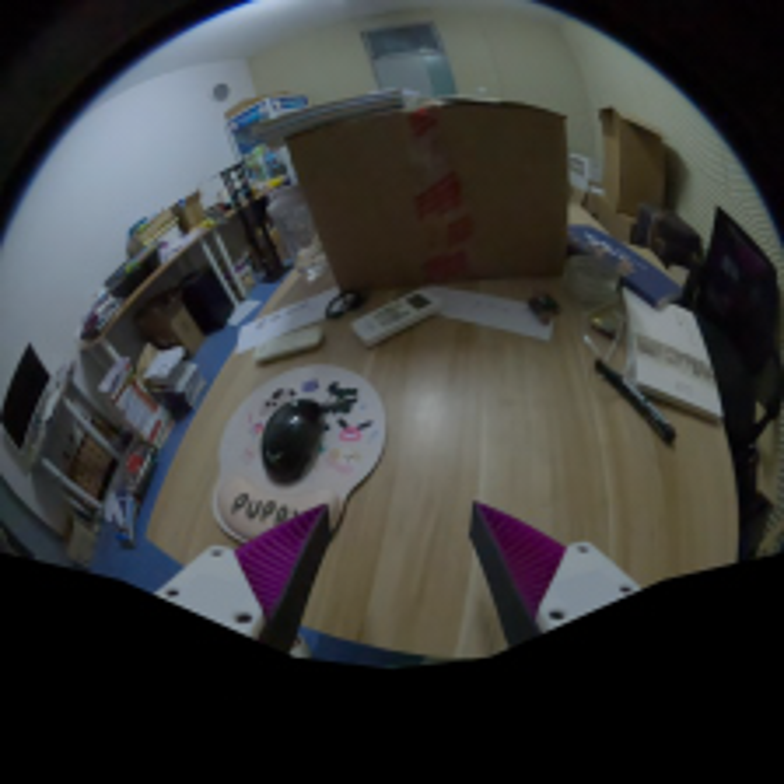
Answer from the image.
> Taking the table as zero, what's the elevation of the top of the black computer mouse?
3.8 centimeters.
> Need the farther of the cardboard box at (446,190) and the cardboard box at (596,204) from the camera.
The cardboard box at (596,204).
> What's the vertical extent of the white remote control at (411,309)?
1.9 centimeters.
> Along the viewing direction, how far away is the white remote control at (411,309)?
44.3 centimeters.
